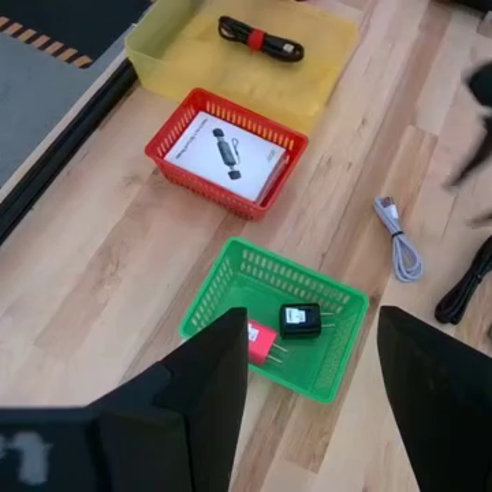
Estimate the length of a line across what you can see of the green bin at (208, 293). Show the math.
Real size ≈ 15.3 cm
Edges: (202, 283), (350, 351)
Size in pixels = √((350 - 202)² + (351 - 283)²) = 163 px
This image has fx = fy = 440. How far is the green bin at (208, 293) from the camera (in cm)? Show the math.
Distance from the camera = focal length × real size / size in pixels = 440 × 15.3 / 163 = 41.3 cm
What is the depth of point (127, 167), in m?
0.532
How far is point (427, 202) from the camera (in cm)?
55.7
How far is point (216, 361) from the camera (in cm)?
7.5
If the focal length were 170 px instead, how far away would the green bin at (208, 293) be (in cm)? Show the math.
Distance from the camera = focal length × real size / size in pixels = 170 × 15.3 / 163 = 16.0 cm
